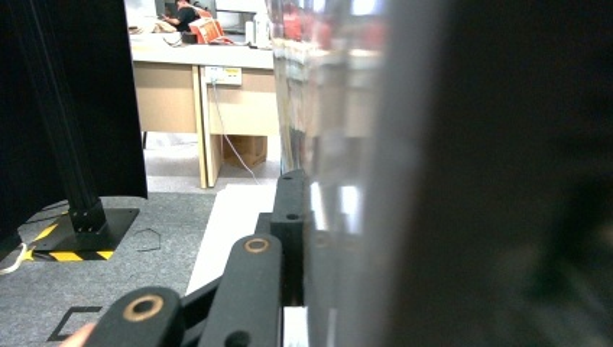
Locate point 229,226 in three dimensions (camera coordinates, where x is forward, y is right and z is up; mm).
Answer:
(429, -105, -72)

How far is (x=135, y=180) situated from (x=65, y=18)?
640mm

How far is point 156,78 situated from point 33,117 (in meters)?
0.532

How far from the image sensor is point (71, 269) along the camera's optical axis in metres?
1.175

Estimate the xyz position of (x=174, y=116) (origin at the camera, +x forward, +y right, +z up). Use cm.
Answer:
(160.6, -67.7, 29.6)

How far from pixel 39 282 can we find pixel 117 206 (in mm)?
509

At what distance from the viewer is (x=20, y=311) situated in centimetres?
100.1

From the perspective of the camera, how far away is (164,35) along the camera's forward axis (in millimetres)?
1616

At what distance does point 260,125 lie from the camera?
1657 mm

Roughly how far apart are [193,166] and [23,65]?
1067 millimetres

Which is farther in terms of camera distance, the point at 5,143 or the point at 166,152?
the point at 166,152

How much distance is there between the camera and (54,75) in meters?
1.050

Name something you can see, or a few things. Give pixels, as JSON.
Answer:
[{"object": "glossy cover", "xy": [326, 217]}]

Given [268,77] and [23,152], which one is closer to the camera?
[23,152]

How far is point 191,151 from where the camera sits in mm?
2244

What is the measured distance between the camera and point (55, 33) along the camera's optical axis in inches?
42.50

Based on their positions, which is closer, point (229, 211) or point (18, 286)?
point (229, 211)

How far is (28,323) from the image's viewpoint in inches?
38.05
